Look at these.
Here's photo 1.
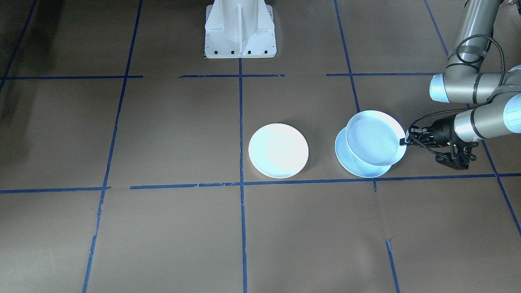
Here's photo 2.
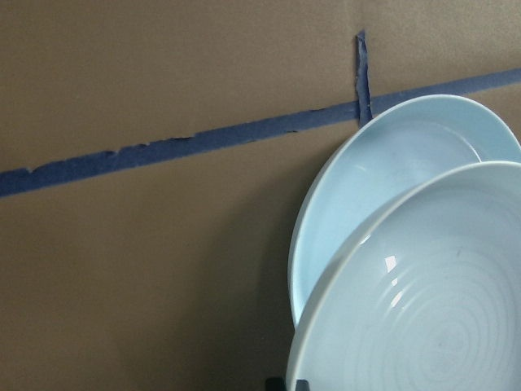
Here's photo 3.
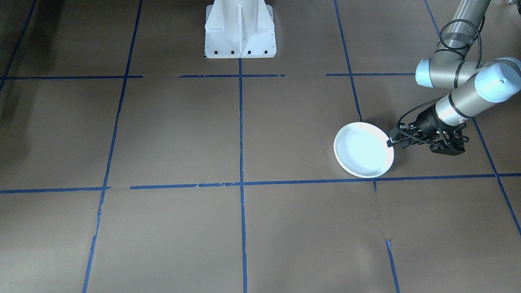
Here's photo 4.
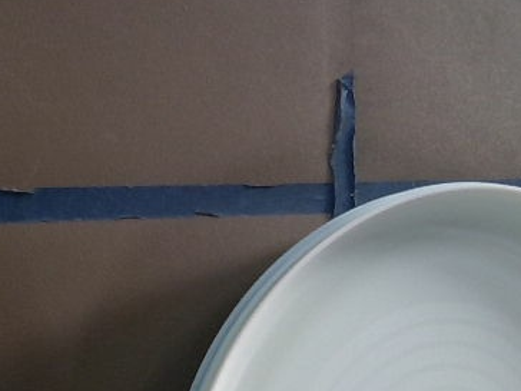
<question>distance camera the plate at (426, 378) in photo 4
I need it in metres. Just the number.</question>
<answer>0.217</answer>
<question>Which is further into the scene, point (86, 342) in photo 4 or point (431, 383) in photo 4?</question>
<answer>point (431, 383) in photo 4</answer>
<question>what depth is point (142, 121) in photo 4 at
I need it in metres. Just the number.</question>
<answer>0.199</answer>
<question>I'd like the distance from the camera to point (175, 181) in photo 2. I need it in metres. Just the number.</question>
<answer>0.180</answer>
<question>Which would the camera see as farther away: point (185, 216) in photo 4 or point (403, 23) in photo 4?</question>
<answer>point (403, 23) in photo 4</answer>
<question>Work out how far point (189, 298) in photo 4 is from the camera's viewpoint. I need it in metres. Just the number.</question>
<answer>0.201</answer>
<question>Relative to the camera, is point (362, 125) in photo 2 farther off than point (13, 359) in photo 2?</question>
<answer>Yes.</answer>
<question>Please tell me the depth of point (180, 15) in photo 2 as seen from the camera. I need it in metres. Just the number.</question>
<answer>0.170</answer>
